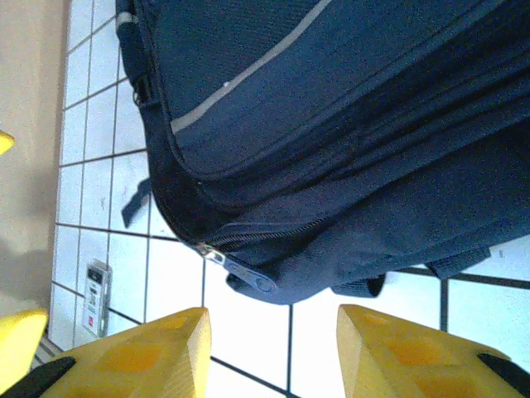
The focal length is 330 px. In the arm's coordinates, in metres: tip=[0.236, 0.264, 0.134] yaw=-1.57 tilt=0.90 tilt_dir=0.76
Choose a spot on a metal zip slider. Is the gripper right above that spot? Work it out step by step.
Metal zip slider: at (257, 279)
Where the gripper would land: (413, 283)
Error right in the picture ≈ -0.050 m
Error up in the picture ≈ 0.006 m
Picture right, in the arm's axes = (cos(yaw), sin(yaw)) = (cos(-1.57), sin(-1.57)) = (0.001, -1.000)
Picture up, in the arm's axes = (-sin(yaw), cos(yaw)) = (1.000, 0.001)
Move = error right × picture right + error up × picture up = -0.050 × (0.001, -1.000) + 0.006 × (1.000, 0.001) = (0.006, 0.050) m
New position = tip + move = (0.236, 0.264) + (0.006, 0.050) = (0.242, 0.314) m
Distance to move = √(0.006² + 0.050²) = 0.050 m
Lined up (within 0.02 m)? 0.050 ≥ 0.02, so no
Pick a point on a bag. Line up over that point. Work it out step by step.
Bag: at (337, 143)
Where the gripper would land: (413, 283)
Error right in the picture ≈ -0.010 m
Error up in the picture ≈ 0.071 m
Picture right, in the arm's axes = (cos(yaw), sin(yaw)) = (cos(-1.57), sin(-1.57)) = (0.001, -1.000)
Picture up, in the arm's axes = (-sin(yaw), cos(yaw)) = (1.000, 0.001)
Move = error right × picture right + error up × picture up = -0.010 × (0.001, -1.000) + 0.071 × (1.000, 0.001) = (0.071, 0.010) m
New position = tip + move = (0.236, 0.264) + (0.071, 0.010) = (0.307, 0.274) m
Distance to move = √(0.071² + 0.010²) = 0.072 m
Lined up already (within 0.02 m)? 0.072 ≥ 0.02, so no
